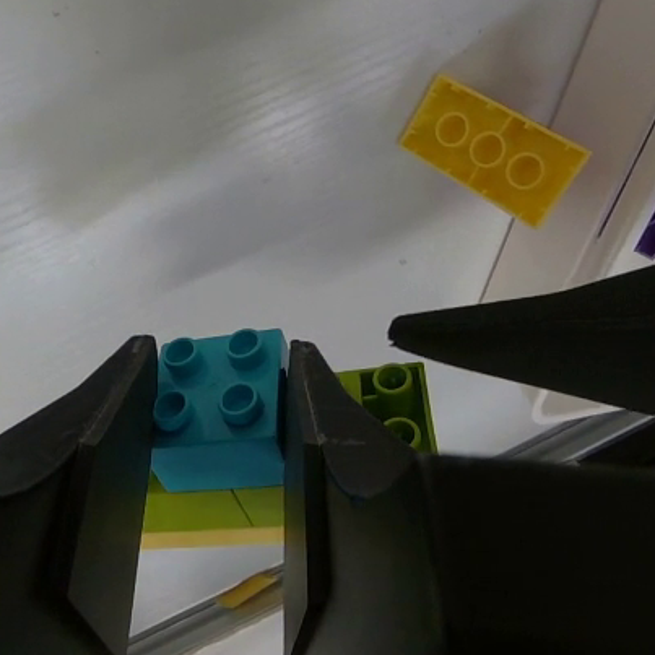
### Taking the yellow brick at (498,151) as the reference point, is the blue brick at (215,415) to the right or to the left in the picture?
Left

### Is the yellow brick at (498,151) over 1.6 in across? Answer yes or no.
No

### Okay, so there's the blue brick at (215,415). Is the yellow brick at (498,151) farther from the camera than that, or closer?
Farther

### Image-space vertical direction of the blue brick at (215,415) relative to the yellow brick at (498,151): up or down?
Down

